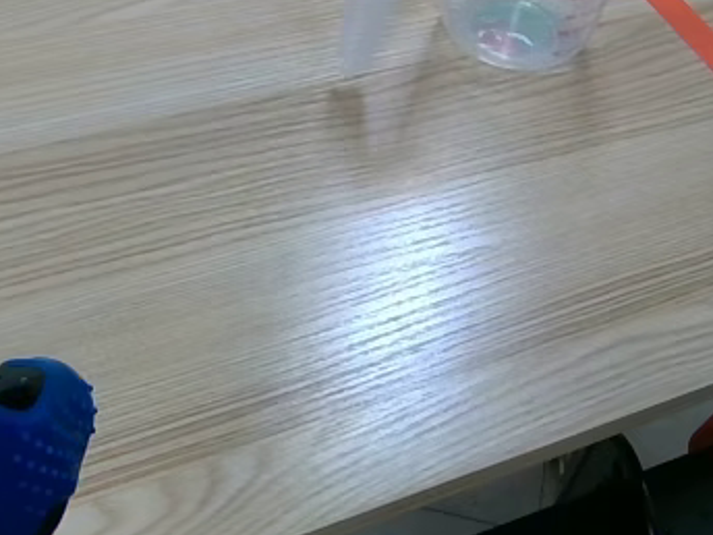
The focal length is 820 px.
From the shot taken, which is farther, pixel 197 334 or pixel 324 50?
pixel 324 50

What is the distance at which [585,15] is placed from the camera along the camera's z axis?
1.258 feet

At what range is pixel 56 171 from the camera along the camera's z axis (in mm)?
343

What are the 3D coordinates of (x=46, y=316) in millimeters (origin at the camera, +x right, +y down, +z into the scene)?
(-114, 18, 299)

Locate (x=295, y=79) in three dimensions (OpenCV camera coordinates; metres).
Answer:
(-0.028, -0.086, 0.388)

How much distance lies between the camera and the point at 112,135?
14.11 inches

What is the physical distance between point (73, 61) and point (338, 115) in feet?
0.413

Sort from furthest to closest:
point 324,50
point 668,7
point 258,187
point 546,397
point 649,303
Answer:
point 668,7 > point 324,50 > point 258,187 > point 649,303 > point 546,397

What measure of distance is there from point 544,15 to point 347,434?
8.38 inches

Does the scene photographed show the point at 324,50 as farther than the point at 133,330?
Yes

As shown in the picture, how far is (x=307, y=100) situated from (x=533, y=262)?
128 millimetres

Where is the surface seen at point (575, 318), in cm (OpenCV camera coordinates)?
(8.4, 2.0, 31.5)

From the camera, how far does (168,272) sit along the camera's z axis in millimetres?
315

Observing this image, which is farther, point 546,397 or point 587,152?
point 587,152

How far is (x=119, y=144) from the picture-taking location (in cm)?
35.5

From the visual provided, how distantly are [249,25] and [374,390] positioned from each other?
0.690ft

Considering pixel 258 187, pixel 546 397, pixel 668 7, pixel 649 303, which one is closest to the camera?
pixel 546 397

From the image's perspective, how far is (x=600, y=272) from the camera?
330 mm

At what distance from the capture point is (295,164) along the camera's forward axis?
35.4 cm

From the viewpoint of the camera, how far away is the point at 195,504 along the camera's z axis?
25.7 cm

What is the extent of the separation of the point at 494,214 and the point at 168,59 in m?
0.170

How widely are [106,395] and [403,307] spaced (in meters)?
0.113

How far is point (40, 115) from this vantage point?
363mm
